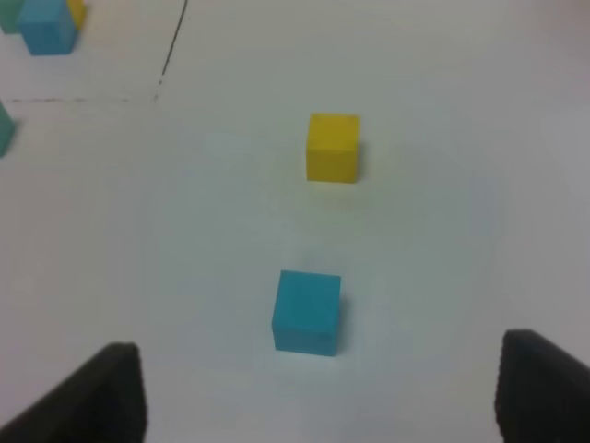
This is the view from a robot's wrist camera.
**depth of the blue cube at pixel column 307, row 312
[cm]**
The blue cube at pixel column 307, row 312 sits about 34.1 cm away.

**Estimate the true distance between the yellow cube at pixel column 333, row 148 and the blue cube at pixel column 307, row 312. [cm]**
Approximately 14.5 cm.

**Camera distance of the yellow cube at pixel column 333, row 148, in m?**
The yellow cube at pixel column 333, row 148 sits about 0.429 m away.

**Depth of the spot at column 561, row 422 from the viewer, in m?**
Its depth is about 0.094 m.

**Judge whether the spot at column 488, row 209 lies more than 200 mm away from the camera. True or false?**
true

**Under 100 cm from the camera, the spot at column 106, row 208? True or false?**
true

